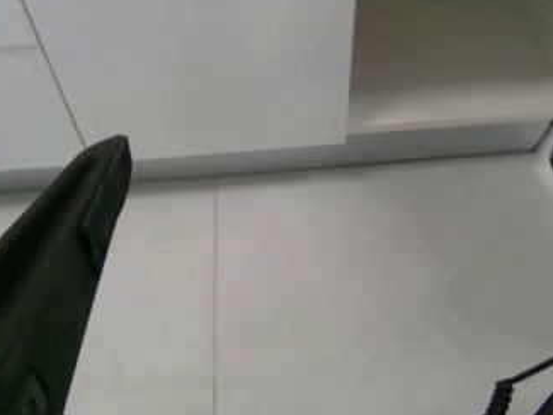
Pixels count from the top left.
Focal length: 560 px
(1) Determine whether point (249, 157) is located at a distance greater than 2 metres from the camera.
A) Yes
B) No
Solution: B
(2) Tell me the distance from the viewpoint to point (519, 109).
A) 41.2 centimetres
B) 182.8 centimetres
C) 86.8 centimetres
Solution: C
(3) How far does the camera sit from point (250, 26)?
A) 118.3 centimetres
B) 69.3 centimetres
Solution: B
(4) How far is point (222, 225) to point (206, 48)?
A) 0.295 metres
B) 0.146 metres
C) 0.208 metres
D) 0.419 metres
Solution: A
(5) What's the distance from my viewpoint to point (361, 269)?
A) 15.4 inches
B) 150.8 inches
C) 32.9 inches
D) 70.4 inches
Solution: C
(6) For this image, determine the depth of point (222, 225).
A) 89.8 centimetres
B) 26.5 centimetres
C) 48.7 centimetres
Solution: A
